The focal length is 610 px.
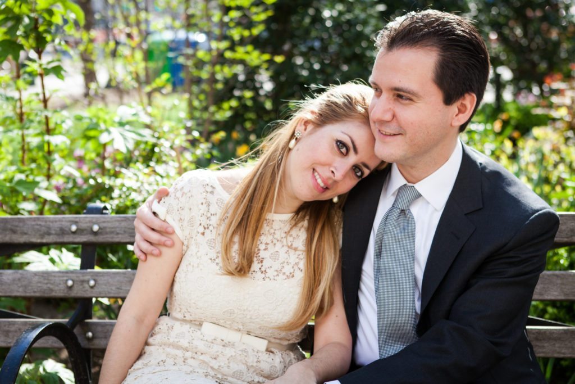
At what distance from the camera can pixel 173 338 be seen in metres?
2.56

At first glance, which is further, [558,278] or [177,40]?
[177,40]

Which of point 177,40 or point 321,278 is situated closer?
point 321,278

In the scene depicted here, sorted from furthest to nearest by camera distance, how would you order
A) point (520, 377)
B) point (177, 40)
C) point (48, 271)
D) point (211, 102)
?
point (177, 40), point (211, 102), point (48, 271), point (520, 377)

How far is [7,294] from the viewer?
2867 millimetres

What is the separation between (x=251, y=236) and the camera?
2574mm

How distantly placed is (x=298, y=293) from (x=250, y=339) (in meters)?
0.29

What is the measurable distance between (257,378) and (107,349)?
634 mm

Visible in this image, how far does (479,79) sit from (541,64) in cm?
917

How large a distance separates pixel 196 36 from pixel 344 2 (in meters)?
1.40

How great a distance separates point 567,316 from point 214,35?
144 inches

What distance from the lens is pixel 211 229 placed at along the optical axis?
8.55 feet

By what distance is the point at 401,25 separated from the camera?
241 centimetres

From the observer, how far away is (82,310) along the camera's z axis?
2885mm

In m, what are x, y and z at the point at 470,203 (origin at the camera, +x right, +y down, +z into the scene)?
(0.71, 0.04, 2.37)

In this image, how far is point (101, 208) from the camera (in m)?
2.97

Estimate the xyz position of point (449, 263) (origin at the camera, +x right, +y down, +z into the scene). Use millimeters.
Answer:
(618, 272, 2322)

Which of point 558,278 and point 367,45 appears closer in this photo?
point 558,278

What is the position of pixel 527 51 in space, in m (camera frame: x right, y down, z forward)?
(4.10, -2.40, 10.40)

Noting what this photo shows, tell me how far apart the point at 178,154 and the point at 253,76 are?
1.96 m

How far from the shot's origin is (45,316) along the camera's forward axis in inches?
153

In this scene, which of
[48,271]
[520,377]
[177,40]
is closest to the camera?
[520,377]

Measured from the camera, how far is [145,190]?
3.28m
